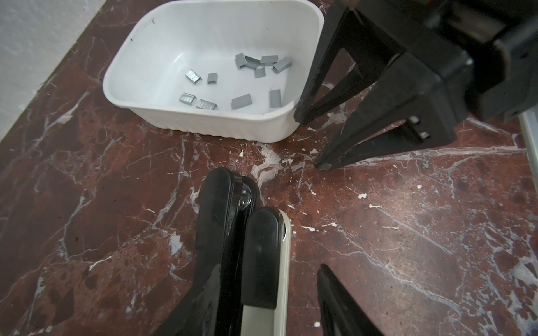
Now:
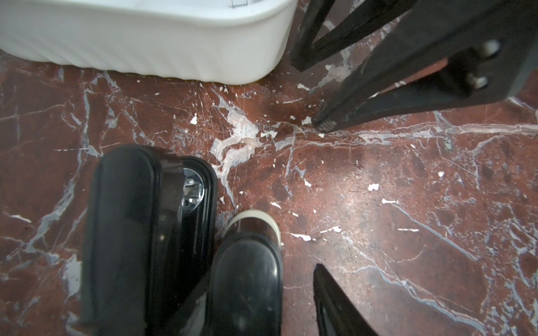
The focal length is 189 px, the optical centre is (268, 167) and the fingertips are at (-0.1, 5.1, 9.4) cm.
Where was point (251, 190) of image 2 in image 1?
[275, 197]
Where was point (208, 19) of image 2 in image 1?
[250, 119]
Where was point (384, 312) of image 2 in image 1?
[369, 286]
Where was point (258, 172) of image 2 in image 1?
[280, 185]
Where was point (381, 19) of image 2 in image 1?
[359, 87]
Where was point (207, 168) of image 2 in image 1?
[253, 183]
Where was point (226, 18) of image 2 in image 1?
[259, 119]
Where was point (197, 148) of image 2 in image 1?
[243, 171]
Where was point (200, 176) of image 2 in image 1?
[250, 189]
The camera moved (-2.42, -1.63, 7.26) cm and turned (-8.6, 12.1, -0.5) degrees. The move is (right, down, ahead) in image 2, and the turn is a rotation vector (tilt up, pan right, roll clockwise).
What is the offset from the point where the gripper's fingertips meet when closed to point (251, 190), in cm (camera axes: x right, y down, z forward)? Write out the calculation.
Match in image 1: (275, 197)
Lens distortion: small
Without the rotation = (275, 197) rotated by (8.6, -12.1, 0.5) degrees = (235, 168)
Disparity in y = 168 - 190 = -22 px
Pixels from centre = 168 - 167 = 1 px
Depth = (focal length * move down - pixels from centre * move ahead) / disparity = (189 * (-1.63) - 1 * 7.26) / (-22) = (-308.07 - 7.26) / (-22) = -315.33 / (-22) = 14.3 cm
Right of the camera = (x - centre x) * depth / focal length = (251 - 268) * 14.3 / 189 = -1.3 cm
Down from the camera = (y - centre y) * depth / focal length = (190 - 167) * 14.3 / 189 = 1.7 cm
Offset = (right, down, depth) - fingertips = (-1.3, 1.7, 14.3) - (-0.1, 5.1, 9.4) = (-1.2, -3.4, 4.9) cm
Between the fingers? no
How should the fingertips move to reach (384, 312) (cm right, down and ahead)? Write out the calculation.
Match in image 1: (369, 286)
Lens distortion: small
Without the rotation = (369, 286) rotated by (8.6, -12.1, 0.5) degrees = (316, 243)
Disparity in y = 243 - 312 = -69 px
Pixels from centre = 243 - 167 = 76 px
Depth = (focal length * move down - pixels from centre * move ahead) / disparity = (189 * (-1.63) - 76 * 7.26) / (-69) = (-308.07 - 551.76) / (-69) = -859.83 / (-69) = 12.5 cm
Right of the camera ≈ 7.7 cm
Down from the camera ≈ 9.0 cm
Offset = (right, down, depth) - fingertips = (7.7, 9.0, 12.5) - (-0.1, 5.1, 9.4) = (7.8, 3.9, 3.1) cm
Between the fingers? no
